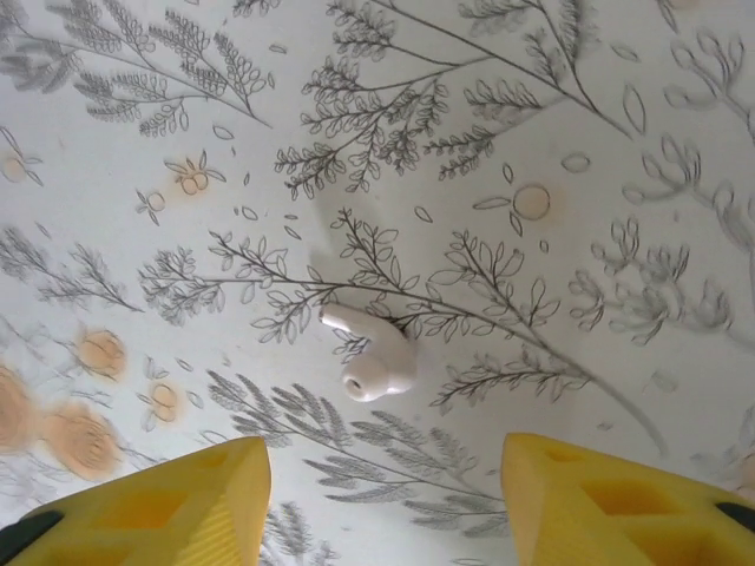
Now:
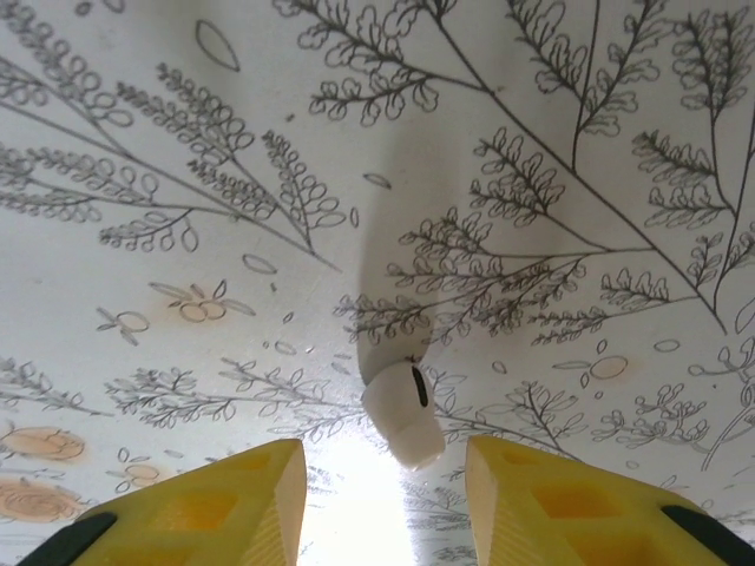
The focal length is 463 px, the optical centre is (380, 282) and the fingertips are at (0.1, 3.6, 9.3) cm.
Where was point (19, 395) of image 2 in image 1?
[92, 291]
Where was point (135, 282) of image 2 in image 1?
[156, 163]
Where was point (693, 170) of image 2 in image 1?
out of view
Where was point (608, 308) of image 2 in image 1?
[488, 125]
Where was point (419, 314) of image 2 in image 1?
[335, 159]
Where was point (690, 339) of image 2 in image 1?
[595, 150]
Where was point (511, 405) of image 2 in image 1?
[457, 269]
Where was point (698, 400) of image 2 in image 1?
[673, 245]
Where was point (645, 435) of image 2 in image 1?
[645, 317]
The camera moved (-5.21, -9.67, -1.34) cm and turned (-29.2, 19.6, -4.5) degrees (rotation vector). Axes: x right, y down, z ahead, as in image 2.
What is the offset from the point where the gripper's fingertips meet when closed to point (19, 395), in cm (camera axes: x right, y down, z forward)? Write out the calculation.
Match in image 1: (92, 291)
Lens distortion: small
Without the rotation = (92, 291) rotated by (29.2, -19.6, 4.5) degrees = (-289, -70)
Shift in y = -70 - 395 = -465 px
Pixels from centre = -70 - 282 = -352 px
Depth = (focal length * move down - pixels from centre * move ahead) / shift = (463 * (-9.67) - (-352) * (-1.34)) / (-465) = (-4477.21 - 471.68) / (-465) = -4948.89 / (-465) = 10.6 cm
Right of the camera = (x - centre x) * depth / focal length = (19 - 380) * 10.6 / 463 = -8.3 cm
Down from the camera = (y - centre y) * depth / focal length = (395 - 282) * 10.6 / 463 = 2.6 cm
From the fingertips = (right, down, depth) - fingertips = (-8.3, 2.6, 10.6) - (0.1, 3.6, 9.3) = (-8.4, -1.0, 1.3) cm
Would the fingertips close on that exact spot? no
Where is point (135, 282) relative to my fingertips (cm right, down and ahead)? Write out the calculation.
Match in image 1: (156, 163)
Lens distortion: small
Without the rotation = (156, 163) rotated by (29.2, -19.6, 4.5) degrees = (-241, -334)
Shift in y = -334 - 282 = -616 px
Pixels from centre = -334 - 282 = -616 px
Depth = (focal length * move down - pixels from centre * move ahead) / shift = (463 * (-9.67) - (-616) * (-1.34)) / (-616) = (-4477.21 - 825.44) / (-616) = -5302.65 / (-616) = 8.6 cm
Right of the camera = (x - centre x) * depth / focal length = (135 - 380) * 8.6 / 463 = -4.6 cm
Down from the camera = (y - centre y) * depth / focal length = (282 - 282) * 8.6 / 463 = 0.0 cm
From the fingertips = (right, down, depth) - fingertips = (-4.6, 0.0, 8.6) - (0.1, 3.6, 9.3) = (-4.7, -3.6, -0.7) cm
Would the fingertips close on that exact spot? no
